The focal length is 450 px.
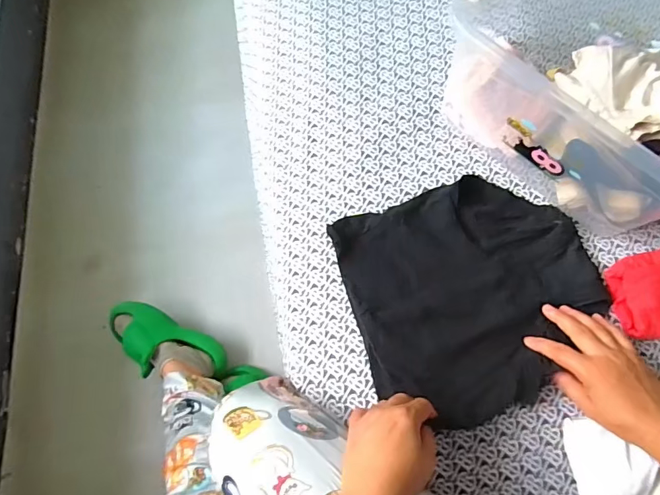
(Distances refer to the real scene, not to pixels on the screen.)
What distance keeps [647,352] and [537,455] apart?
181mm

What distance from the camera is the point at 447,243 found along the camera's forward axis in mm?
527

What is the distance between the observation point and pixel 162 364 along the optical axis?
0.88 meters

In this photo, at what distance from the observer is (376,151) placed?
1.944 feet

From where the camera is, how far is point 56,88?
4.250 feet

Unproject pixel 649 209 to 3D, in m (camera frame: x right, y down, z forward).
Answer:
(0.372, -0.044, 0.496)

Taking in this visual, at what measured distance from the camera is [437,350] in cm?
48.5

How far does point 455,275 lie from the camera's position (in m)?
0.52

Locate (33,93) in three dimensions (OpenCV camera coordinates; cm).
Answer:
(-79.2, -41.3, 124.7)

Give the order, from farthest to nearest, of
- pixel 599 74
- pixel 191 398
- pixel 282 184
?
1. pixel 191 398
2. pixel 282 184
3. pixel 599 74

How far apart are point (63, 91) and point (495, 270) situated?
1.30m

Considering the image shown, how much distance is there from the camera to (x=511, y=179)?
22.58 inches

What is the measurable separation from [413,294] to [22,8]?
4.529 feet

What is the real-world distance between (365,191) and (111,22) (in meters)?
1.20

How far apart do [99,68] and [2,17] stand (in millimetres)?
229

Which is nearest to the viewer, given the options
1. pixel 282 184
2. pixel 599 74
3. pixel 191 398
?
pixel 599 74

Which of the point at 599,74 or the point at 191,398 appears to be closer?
the point at 599,74

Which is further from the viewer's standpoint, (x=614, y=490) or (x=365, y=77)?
(x=365, y=77)

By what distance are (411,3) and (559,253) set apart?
0.43 metres

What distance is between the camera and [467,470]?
1.551ft

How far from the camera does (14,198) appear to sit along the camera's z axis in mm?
1099

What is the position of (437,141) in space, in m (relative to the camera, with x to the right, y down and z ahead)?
(0.146, -0.143, 0.596)

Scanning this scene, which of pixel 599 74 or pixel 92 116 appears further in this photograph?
pixel 92 116
